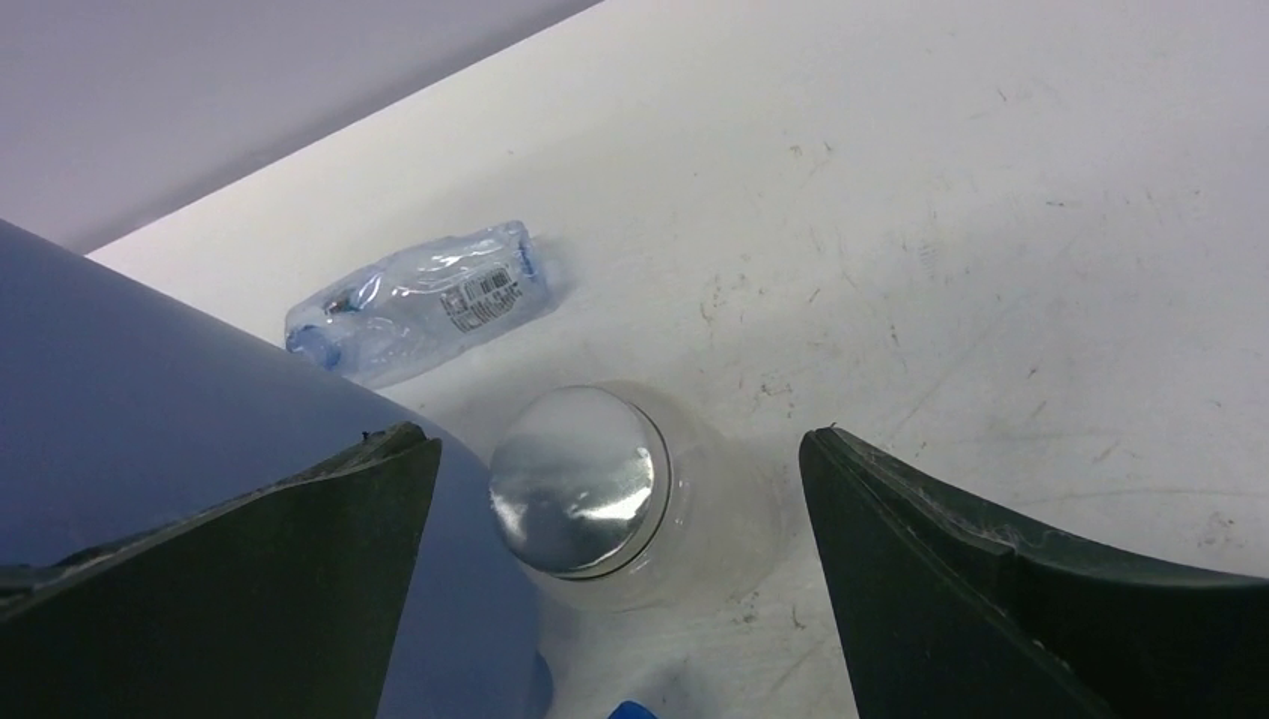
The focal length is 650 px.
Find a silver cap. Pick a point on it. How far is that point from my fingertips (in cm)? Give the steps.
Where the fingertips would meet: at (616, 438), depth: about 14.9 cm
Silver cap: at (578, 481), depth: about 17.8 cm
Ahead = object depth - fingertip depth = 17.8 - 14.9 = 2.9 cm
Right of the fingertips: about -1.1 cm
Down from the fingertips: about 1.5 cm
Total distance = sqrt(ahead^2 + right^2 + down^2) = sqrt(2.9^2 + (-1.1)^2 + 1.5^2) = 3.4 cm
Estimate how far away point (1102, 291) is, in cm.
25.7
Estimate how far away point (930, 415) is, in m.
0.268
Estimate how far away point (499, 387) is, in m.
0.357
